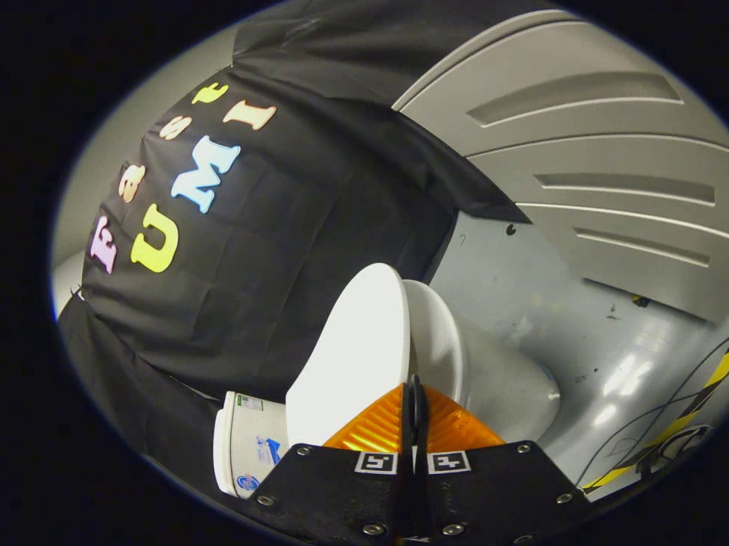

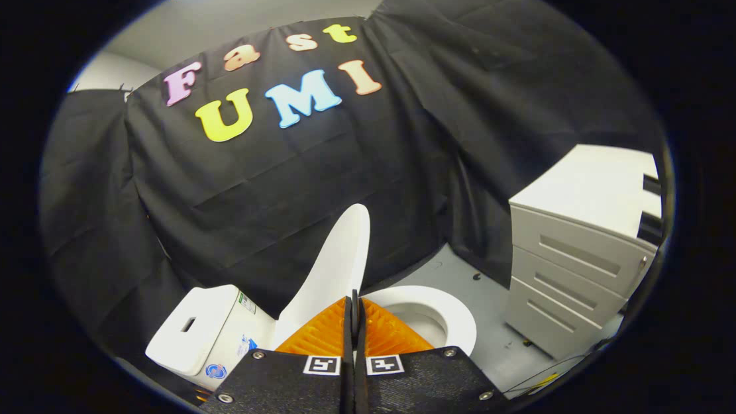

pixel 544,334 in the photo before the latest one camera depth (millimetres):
457
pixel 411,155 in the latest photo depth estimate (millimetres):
1269
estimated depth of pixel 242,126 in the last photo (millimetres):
961
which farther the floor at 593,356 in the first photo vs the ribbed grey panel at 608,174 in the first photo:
floor
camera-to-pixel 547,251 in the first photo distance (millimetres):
544
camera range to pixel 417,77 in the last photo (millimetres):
1006
